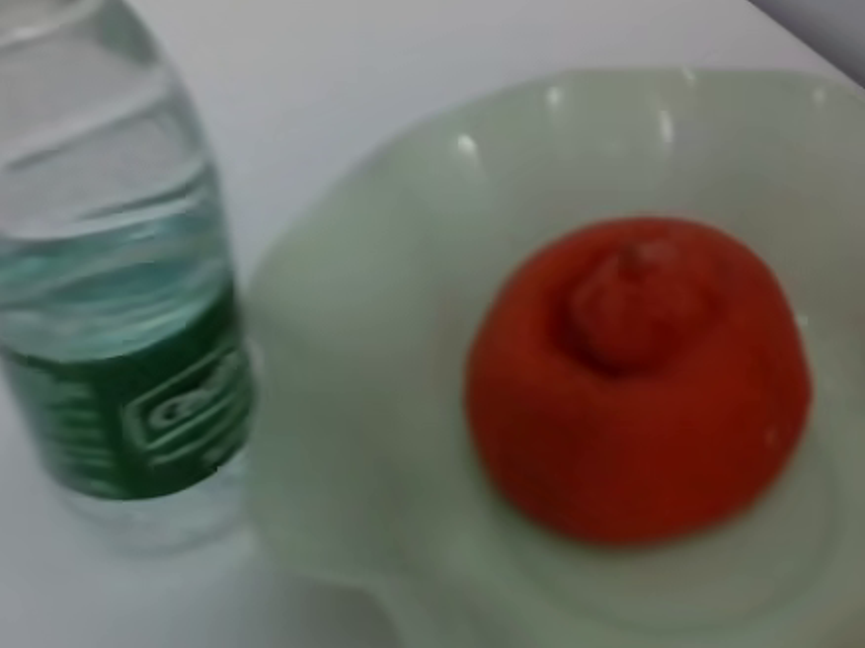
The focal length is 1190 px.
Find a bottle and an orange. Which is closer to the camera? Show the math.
Bottle: pixel (101, 279), depth ≈ 24.0 cm
Orange: pixel (636, 380), depth ≈ 27.8 cm
Compare the depths: 24.0 < 27.8
Closer to the camera: bottle
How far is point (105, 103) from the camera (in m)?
0.221
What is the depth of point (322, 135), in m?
0.421
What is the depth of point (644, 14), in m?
0.452
